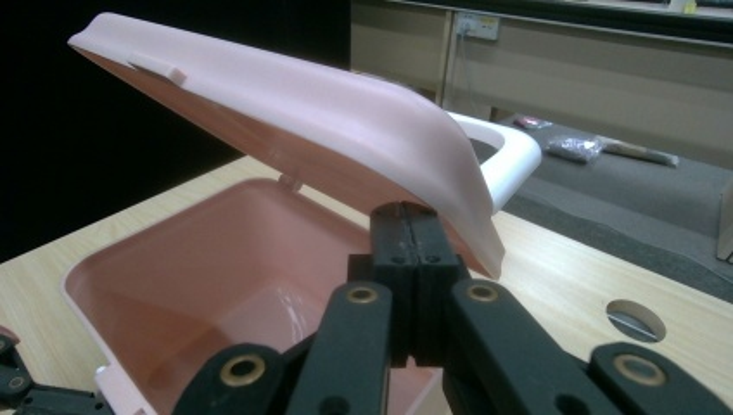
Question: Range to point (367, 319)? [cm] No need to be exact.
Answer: 6

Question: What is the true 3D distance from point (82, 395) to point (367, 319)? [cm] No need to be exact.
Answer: 19

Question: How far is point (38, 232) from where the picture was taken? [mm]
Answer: 892

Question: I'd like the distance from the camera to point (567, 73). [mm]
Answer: 1389

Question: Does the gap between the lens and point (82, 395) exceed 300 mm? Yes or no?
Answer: No.

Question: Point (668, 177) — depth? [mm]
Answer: 1823

